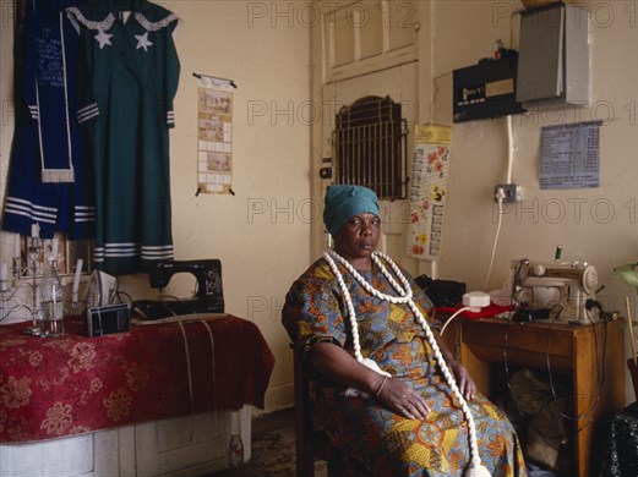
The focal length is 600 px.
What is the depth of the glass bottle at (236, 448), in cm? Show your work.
Edge pixels: (236, 433), (236, 466)
True span: about 14.8 cm
Apparent span = 466 - 433 = 33 px
Distance from the camera = focal length * true span / apparent span = 600 * 14.8 / 33 = 269.1 cm
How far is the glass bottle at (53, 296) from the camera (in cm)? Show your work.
Edge pixels: (52, 256), (52, 336)
True span: about 32.6 cm
Apparent span = 336 - 256 = 80 px
Distance from the camera = focal length * true span / apparent span = 600 * 32.6 / 80 = 244.5 cm
